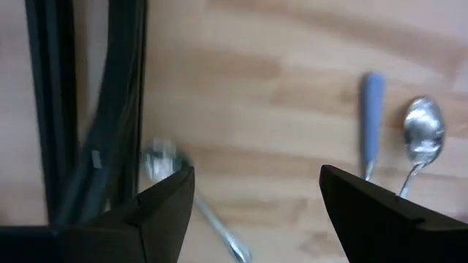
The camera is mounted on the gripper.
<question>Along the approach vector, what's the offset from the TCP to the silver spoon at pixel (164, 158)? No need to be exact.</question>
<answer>Something like 0.11 meters.</answer>
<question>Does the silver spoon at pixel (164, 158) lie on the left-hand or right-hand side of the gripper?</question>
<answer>It's left for the silver spoon at pixel (164, 158).</answer>
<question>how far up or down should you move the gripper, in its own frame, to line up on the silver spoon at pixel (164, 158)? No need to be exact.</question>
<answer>It's 0.04 meters down in the gripper's frame.</answer>
